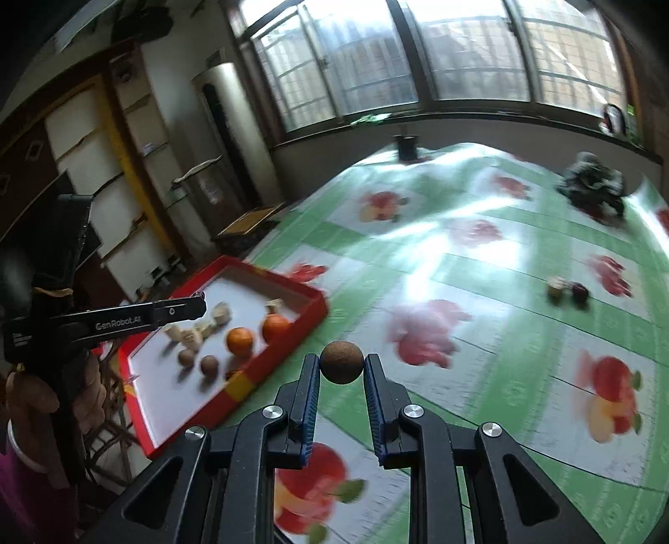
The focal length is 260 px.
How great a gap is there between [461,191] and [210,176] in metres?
1.735

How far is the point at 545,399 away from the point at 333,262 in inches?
12.76

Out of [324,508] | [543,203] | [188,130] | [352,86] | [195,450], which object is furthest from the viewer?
[188,130]

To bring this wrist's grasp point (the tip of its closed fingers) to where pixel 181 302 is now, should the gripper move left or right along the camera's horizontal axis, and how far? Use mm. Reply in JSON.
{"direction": "left", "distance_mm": 132}

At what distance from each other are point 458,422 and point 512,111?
144.9 centimetres

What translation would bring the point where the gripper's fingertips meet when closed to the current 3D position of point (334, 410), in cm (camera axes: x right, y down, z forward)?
(-0.3, 6.0, 7.7)

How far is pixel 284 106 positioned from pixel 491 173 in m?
2.066

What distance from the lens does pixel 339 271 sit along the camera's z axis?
36.3 centimetres

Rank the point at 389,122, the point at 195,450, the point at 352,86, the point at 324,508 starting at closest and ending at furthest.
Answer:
the point at 195,450
the point at 324,508
the point at 389,122
the point at 352,86

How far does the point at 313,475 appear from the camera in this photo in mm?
166

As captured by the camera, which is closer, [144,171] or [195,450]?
[195,450]

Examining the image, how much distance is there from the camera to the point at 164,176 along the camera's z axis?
1.498 metres

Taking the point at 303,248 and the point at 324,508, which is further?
the point at 303,248

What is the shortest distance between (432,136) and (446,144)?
0.287 ft

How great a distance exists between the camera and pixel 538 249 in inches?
10.64

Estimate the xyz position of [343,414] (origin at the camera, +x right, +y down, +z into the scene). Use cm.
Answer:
(0.6, 9.8, 20.2)

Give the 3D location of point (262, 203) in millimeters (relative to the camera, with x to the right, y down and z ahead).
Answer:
(-578, -742, 1870)

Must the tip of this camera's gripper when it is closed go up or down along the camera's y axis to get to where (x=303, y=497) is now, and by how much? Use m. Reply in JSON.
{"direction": "down", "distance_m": 0.115}

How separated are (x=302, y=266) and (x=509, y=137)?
1235mm

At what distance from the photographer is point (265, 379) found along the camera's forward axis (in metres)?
0.252

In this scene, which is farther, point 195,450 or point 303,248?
point 303,248

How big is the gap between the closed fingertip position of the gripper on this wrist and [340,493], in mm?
109

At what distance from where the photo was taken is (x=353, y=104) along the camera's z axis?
142.5 cm

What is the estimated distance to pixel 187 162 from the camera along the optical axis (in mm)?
1577

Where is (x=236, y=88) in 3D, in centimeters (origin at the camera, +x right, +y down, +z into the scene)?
(-75.4, -158.5, 136.1)

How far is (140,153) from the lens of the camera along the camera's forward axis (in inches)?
49.76

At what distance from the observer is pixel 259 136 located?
168.6 cm
